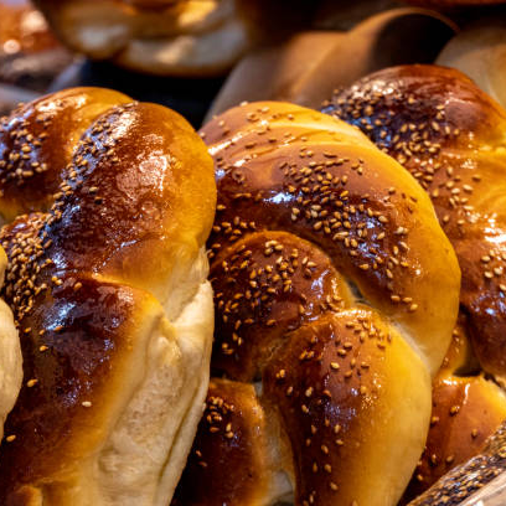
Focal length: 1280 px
Work out how far the challah bread at pixel (108, 306) is from the camera's viewpoint. No need to be exact. About 18 inches.
